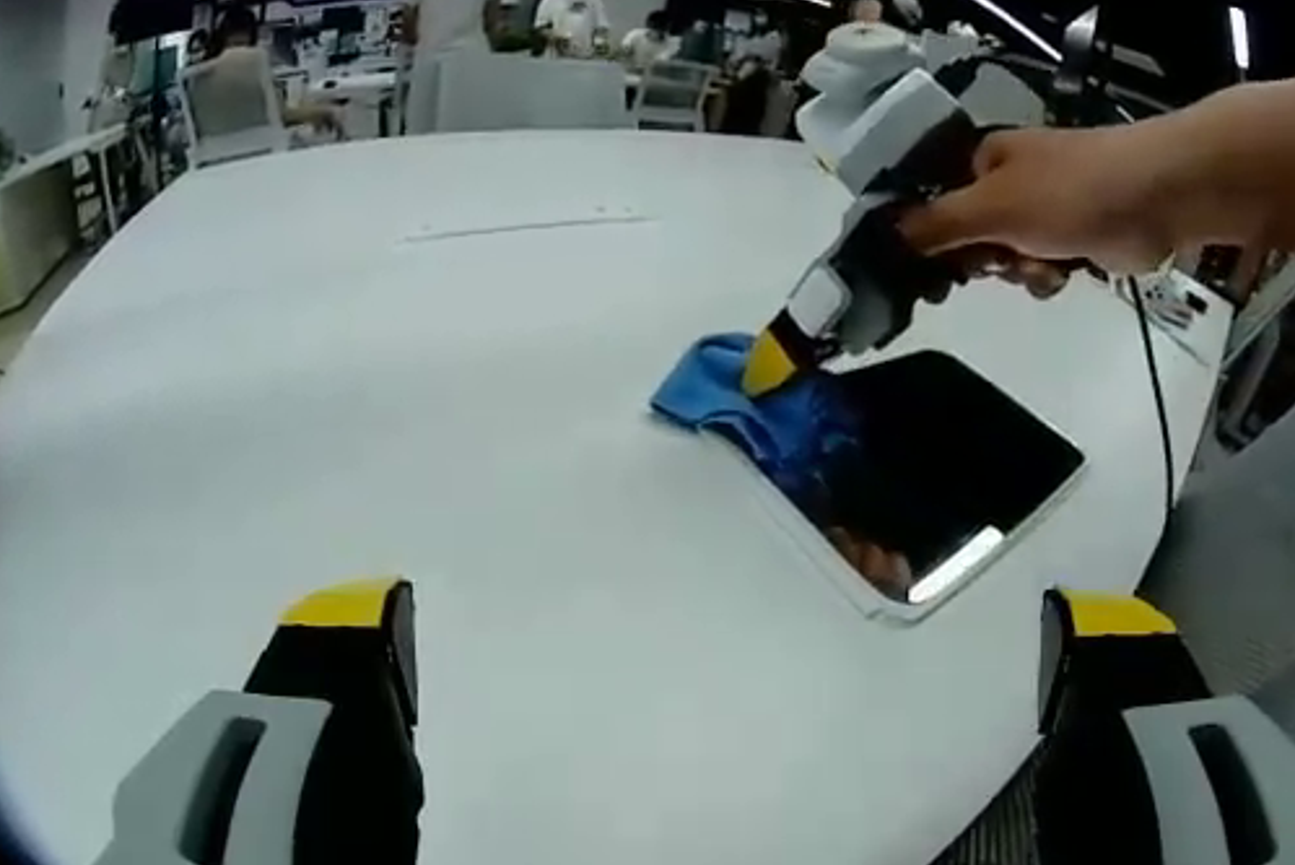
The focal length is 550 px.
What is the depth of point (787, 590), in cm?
22.6
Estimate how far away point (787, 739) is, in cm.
16.6
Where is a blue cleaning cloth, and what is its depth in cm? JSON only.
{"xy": [798, 427], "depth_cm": 29.4}
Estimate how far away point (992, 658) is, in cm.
20.0
